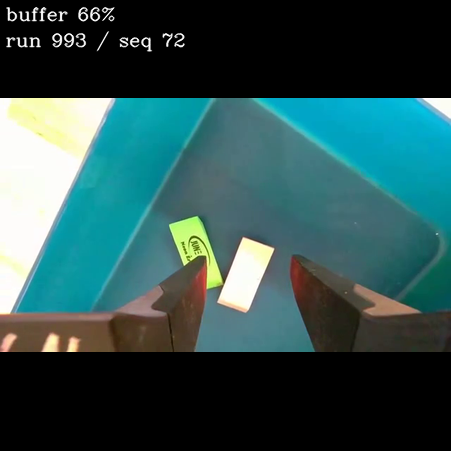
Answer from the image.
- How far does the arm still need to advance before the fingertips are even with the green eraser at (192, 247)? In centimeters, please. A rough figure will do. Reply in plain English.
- 3 centimeters in the pointing direction.
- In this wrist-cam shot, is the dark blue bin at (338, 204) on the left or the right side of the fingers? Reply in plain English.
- I'm going with right.
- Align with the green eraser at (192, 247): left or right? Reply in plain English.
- Left, that's it.
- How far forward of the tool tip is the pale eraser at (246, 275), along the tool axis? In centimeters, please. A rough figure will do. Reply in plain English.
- 3 centimeters ahead.
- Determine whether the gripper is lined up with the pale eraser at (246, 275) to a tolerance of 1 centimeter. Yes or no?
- no
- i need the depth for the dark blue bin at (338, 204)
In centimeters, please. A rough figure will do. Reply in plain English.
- About 14 centimeters from the camera.
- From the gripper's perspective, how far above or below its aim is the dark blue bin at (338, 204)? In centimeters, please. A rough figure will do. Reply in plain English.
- Should be 2 centimeters up.
